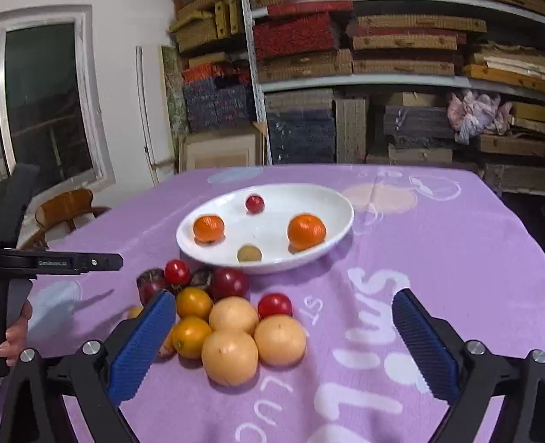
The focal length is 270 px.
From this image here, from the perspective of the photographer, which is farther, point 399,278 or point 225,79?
point 225,79

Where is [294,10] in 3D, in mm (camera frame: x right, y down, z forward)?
(94, -1012, 966)

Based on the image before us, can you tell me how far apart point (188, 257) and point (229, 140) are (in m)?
1.257

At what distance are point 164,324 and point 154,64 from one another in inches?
72.50

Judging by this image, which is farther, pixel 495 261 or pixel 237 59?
pixel 237 59

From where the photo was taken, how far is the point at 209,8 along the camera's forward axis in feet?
4.280

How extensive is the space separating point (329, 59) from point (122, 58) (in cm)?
123.6

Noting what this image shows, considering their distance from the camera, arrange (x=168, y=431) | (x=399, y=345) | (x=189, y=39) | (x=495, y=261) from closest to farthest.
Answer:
(x=168, y=431), (x=399, y=345), (x=495, y=261), (x=189, y=39)

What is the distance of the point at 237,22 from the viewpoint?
128.5 cm

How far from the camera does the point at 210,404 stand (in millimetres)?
168

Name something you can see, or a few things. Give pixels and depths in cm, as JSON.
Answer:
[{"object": "yellow fruits", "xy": [229, 353], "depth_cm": 17.7}]

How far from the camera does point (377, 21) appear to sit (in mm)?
994

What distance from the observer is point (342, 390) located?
167mm

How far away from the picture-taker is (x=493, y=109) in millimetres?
843

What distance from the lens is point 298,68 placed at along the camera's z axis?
1.222 m

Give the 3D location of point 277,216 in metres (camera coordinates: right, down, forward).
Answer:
(0.009, -0.008, 0.446)

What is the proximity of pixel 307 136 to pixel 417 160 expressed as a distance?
24.27 inches

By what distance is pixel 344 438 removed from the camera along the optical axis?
0.424 ft
